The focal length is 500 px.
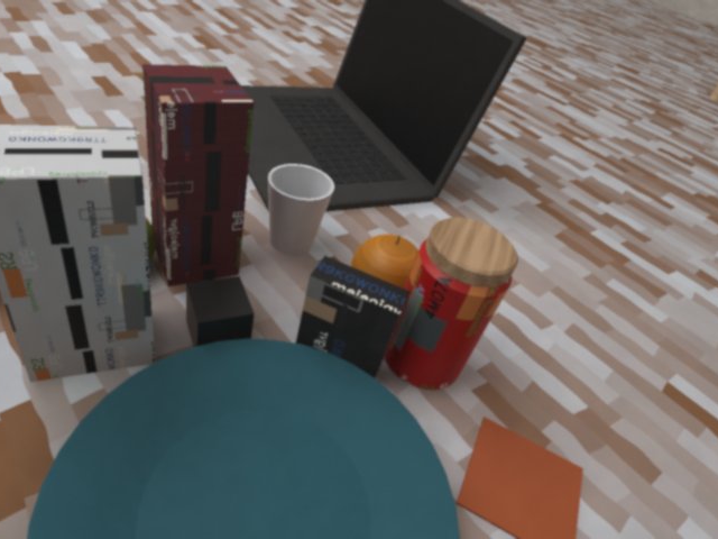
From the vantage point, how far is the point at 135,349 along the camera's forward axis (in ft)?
1.23

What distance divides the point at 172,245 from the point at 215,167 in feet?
0.27

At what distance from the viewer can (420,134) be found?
2.288 ft

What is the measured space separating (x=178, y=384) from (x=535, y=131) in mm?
839

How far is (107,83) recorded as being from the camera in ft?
2.43

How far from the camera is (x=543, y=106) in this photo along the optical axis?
109.6 cm

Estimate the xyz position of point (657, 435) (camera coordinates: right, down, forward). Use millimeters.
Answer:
(267, 148, 458)

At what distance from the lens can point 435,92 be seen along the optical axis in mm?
673

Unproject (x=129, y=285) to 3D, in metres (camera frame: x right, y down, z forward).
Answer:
(-0.156, 0.011, 0.332)

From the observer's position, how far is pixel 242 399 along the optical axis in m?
0.38

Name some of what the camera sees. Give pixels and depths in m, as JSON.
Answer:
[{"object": "box", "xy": [350, 314], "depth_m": 0.383}, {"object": "cup", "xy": [294, 212], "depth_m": 0.488}]

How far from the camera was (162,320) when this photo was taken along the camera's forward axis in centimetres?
42.8

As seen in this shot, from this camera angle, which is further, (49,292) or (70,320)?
(70,320)

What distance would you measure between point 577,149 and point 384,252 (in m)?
0.64

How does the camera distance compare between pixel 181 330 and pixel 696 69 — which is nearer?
pixel 181 330

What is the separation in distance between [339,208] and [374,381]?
0.27 m

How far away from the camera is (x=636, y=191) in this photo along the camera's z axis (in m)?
0.86

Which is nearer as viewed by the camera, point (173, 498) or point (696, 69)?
point (173, 498)
